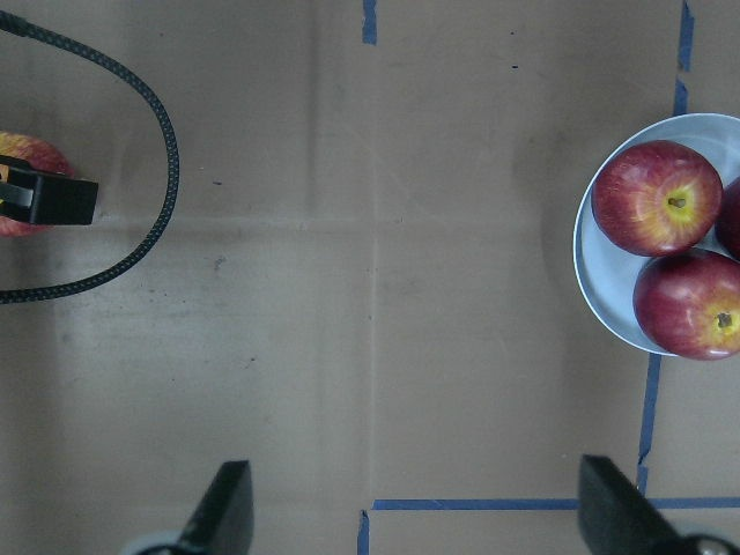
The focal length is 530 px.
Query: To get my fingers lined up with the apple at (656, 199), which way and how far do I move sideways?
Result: right: 17 cm
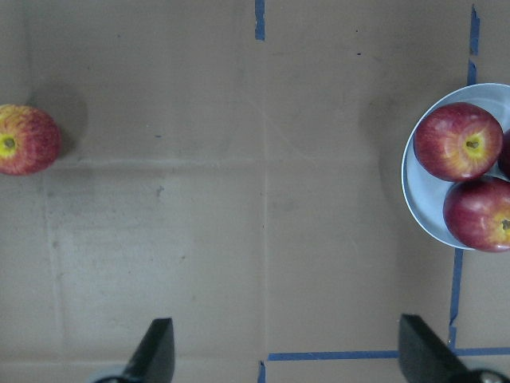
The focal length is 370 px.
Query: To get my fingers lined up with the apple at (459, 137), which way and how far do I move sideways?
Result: right: 18 cm
